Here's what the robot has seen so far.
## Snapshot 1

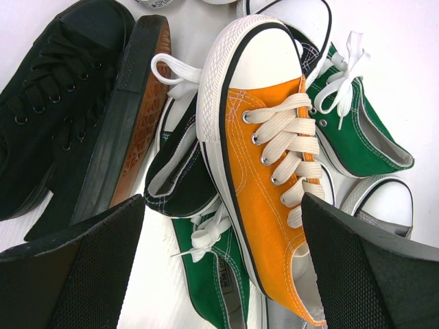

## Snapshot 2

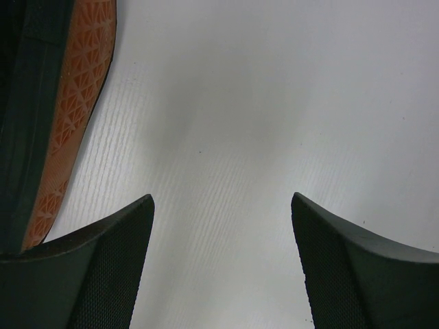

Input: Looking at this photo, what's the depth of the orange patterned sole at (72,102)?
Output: 18.1 centimeters.
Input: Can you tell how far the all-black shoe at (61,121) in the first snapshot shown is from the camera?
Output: 24.5 centimeters.
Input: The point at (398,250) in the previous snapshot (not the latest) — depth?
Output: 7.0 centimeters.
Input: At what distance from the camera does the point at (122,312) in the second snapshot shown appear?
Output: 10.4 centimeters.
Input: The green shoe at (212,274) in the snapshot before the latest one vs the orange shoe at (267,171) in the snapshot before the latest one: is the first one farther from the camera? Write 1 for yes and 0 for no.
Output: 1
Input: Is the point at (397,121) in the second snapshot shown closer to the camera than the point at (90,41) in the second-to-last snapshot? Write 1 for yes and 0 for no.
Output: 0
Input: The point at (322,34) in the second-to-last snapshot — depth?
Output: 24.7 centimeters.
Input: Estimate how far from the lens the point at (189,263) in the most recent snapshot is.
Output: 29.5 centimeters.
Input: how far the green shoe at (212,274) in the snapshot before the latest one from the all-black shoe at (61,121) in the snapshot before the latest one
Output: 20.5 centimeters.
